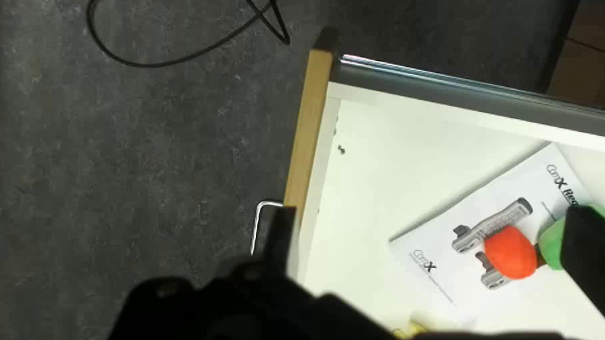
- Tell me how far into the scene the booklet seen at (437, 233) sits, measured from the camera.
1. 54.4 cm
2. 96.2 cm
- 1. 54.4 cm
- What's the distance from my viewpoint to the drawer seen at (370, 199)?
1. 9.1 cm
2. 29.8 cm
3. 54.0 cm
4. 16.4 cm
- 3. 54.0 cm
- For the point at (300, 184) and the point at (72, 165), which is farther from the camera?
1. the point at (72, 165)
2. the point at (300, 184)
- 1. the point at (72, 165)
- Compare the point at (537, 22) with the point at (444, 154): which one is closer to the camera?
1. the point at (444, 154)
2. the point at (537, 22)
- 1. the point at (444, 154)
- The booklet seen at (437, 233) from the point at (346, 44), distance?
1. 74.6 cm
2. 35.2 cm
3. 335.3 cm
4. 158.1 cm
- 1. 74.6 cm
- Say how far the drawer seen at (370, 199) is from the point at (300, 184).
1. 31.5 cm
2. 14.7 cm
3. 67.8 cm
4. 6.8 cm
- 2. 14.7 cm
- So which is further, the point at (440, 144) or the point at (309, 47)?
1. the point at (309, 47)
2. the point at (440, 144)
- 1. the point at (309, 47)
